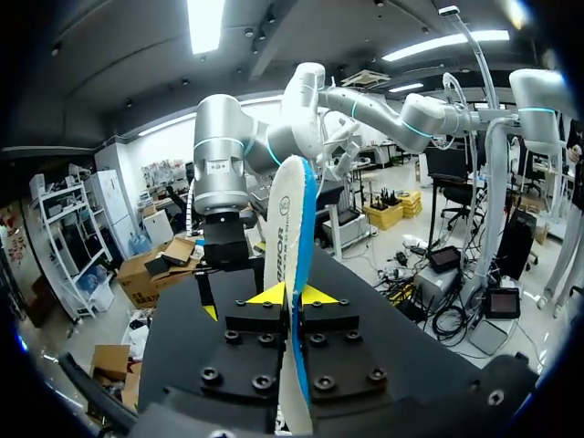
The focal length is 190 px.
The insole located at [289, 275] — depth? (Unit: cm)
10.6 centimetres

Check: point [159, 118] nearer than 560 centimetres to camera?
yes

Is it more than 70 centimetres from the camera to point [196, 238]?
yes

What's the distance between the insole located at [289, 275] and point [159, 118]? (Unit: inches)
189.7 inches

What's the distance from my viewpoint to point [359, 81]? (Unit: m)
3.942 metres

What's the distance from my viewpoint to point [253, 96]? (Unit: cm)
393.7 centimetres

